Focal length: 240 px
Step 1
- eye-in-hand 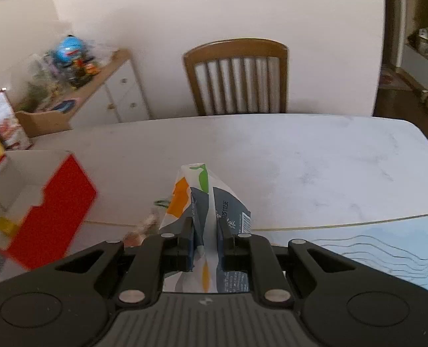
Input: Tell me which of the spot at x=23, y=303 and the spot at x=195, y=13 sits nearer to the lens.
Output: spot at x=23, y=303
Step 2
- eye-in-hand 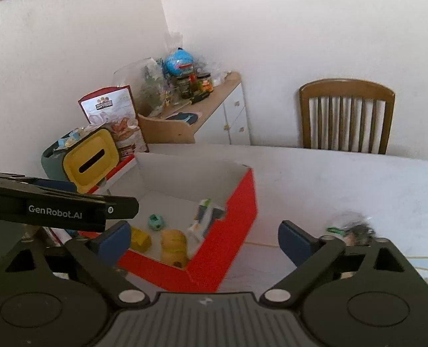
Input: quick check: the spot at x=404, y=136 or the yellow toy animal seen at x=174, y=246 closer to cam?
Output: yellow toy animal seen at x=174, y=246
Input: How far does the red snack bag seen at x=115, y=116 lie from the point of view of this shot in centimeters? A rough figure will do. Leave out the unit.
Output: 65
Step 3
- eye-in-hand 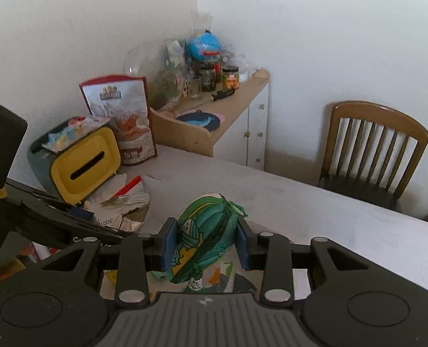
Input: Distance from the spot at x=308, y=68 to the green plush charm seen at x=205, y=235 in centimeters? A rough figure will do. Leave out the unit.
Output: 103
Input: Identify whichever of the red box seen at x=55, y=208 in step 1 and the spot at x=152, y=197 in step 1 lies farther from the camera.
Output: spot at x=152, y=197 in step 1
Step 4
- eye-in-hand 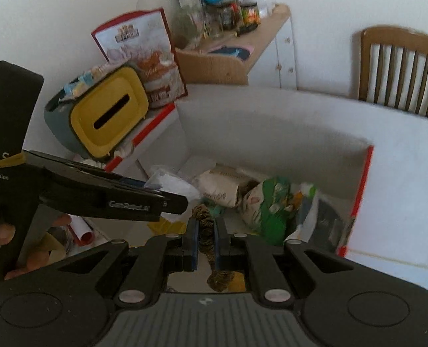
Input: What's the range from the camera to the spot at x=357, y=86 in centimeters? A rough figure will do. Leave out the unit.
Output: 96
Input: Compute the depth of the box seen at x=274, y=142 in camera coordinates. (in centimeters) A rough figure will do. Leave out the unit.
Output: 31
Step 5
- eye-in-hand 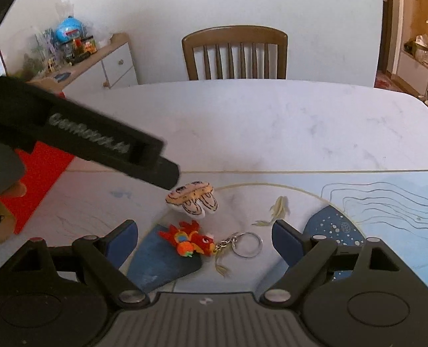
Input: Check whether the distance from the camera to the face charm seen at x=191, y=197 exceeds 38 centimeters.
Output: no
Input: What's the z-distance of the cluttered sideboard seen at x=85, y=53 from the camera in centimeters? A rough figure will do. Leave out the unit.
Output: 84
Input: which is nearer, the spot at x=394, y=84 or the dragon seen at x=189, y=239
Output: dragon seen at x=189, y=239
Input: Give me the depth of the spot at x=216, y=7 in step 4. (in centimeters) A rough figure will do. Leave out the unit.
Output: 76
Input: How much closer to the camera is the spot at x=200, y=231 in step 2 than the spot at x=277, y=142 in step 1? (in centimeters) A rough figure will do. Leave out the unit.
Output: 11
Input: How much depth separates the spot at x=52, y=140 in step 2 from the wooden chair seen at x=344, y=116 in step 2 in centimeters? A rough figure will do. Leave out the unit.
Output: 39
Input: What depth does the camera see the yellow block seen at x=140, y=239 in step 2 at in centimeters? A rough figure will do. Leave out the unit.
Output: 41
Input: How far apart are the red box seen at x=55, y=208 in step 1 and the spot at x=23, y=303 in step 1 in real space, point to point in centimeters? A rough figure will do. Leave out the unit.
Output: 36
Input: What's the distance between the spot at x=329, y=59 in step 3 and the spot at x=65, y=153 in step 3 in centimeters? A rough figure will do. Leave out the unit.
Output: 99
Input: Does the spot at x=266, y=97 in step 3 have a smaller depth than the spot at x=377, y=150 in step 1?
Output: no
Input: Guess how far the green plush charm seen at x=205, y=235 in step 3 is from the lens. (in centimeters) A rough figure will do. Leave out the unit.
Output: 12
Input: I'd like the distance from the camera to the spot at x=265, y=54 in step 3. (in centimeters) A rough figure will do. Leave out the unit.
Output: 98
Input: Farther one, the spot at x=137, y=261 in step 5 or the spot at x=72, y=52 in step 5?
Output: spot at x=72, y=52 in step 5
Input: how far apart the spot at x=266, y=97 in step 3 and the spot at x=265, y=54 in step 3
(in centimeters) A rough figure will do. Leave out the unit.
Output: 20
